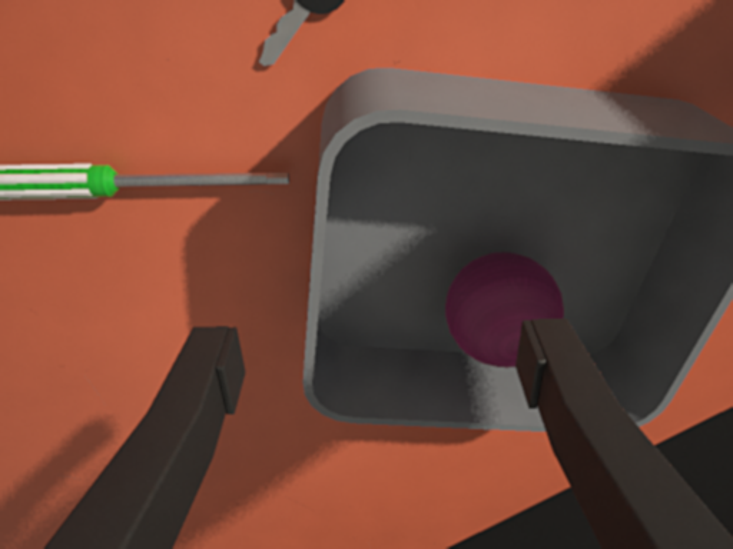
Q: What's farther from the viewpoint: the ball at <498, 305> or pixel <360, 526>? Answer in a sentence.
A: From the camera's viewpoint, the farther of the ball at <498, 305> and pixel <360, 526> is pixel <360, 526>.
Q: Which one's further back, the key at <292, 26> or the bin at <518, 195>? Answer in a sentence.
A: Comparing the bin at <518, 195> and the key at <292, 26>, the more distant object is the bin.
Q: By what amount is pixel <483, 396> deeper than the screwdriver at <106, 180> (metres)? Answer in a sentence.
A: Taking the screwdriver at <106, 180> as the reference, pixel <483, 396> is farther away by 0.052 m.
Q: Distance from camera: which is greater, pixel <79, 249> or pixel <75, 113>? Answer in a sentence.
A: Between pixel <79, 249> and pixel <75, 113>, the more distant from the lens is pixel <79, 249>.
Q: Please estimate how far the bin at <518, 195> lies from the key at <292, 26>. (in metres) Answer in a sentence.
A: The bin at <518, 195> and the key at <292, 26> are 0.130 m apart.
